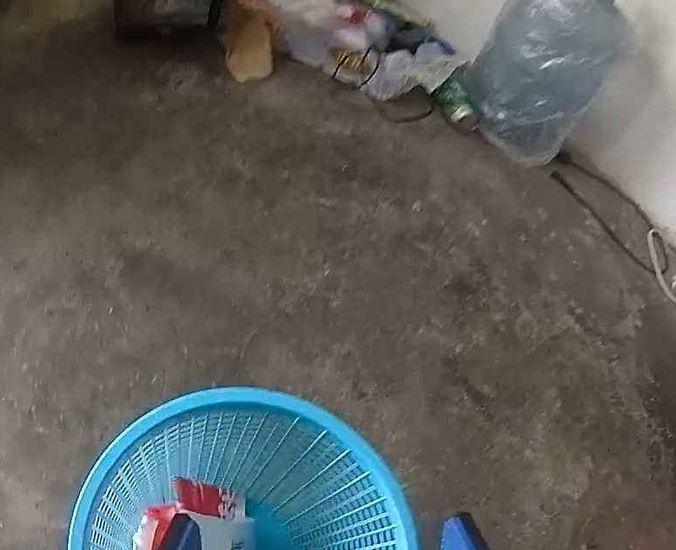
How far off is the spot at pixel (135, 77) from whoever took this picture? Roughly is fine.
85 centimeters
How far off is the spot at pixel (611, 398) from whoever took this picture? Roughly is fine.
82 centimeters
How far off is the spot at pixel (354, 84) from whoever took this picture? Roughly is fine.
100 centimeters
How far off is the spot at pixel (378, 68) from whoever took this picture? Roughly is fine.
97 centimeters
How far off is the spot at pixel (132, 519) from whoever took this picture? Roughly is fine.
37 centimeters
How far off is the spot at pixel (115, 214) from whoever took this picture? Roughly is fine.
68 centimeters
